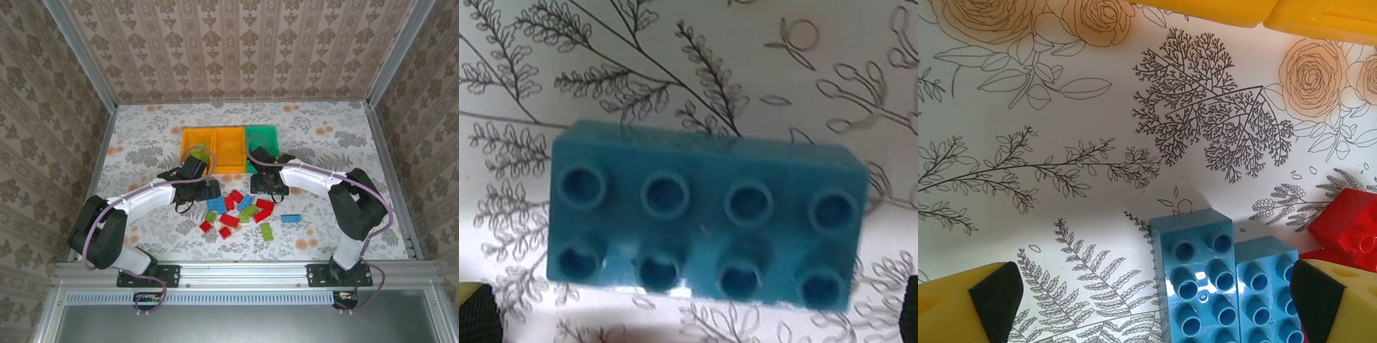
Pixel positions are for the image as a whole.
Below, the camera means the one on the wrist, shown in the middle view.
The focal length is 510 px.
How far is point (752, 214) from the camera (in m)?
0.099
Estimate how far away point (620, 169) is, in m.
0.100
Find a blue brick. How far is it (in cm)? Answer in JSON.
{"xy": [704, 219], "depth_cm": 10.1}
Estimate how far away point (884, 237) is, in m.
0.121
